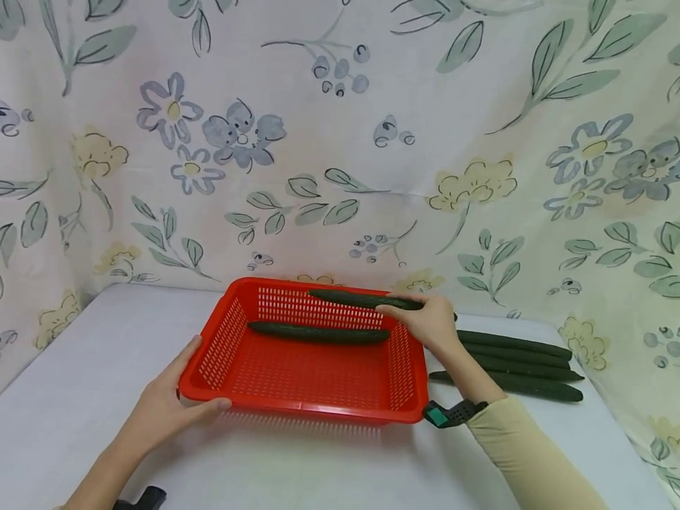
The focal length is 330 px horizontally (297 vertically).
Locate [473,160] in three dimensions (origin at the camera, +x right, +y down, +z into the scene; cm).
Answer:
(20.1, -15.8, 50.1)

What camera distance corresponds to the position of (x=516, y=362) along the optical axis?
0.617 m

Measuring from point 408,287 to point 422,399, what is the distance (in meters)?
0.278

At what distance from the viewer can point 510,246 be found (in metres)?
0.616

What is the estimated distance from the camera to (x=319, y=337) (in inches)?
25.04

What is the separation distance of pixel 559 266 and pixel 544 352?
0.188m

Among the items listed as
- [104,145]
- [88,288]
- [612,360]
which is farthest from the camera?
[88,288]

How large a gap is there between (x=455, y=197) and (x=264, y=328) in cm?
43.3

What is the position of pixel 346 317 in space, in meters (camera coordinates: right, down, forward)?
(0.012, 0.141, 0.669)

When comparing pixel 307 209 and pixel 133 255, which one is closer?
pixel 307 209

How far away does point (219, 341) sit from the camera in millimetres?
549

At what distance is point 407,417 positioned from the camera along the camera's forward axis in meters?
0.443

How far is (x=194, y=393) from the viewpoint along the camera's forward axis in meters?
0.443

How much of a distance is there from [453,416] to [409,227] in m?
0.327

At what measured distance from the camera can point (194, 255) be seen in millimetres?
651

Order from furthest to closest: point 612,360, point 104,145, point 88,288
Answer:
point 88,288
point 612,360
point 104,145

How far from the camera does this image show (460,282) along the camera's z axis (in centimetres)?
67.4

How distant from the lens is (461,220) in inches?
22.55

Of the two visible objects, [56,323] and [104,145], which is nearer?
[104,145]

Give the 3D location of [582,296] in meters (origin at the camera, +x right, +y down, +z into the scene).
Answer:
(0.490, 0.094, 0.670)

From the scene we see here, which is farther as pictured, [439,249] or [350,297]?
[439,249]

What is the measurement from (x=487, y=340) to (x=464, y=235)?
0.235 metres

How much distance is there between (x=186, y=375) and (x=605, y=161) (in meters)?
0.704
